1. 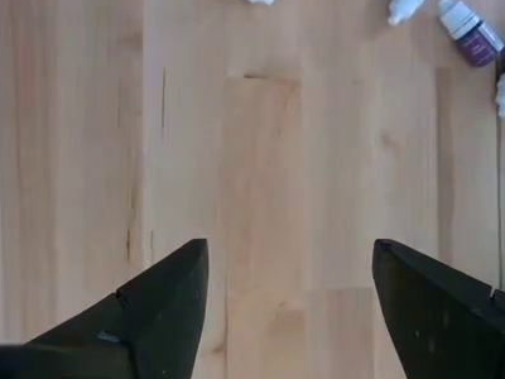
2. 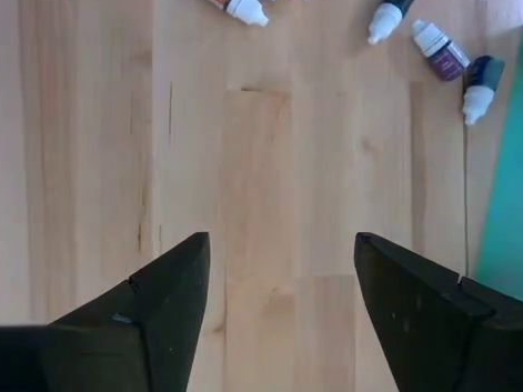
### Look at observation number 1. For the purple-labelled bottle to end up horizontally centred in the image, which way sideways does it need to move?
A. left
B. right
A. left

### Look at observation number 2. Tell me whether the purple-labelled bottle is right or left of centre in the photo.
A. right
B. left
A. right

